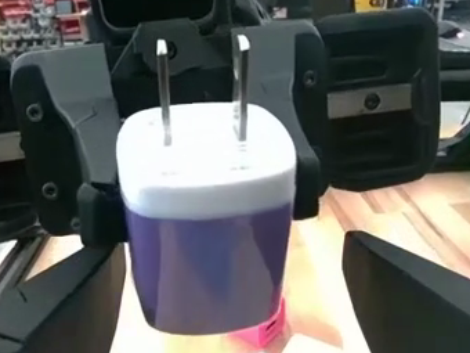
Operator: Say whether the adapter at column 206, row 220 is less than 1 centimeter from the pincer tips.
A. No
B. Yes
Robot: A.
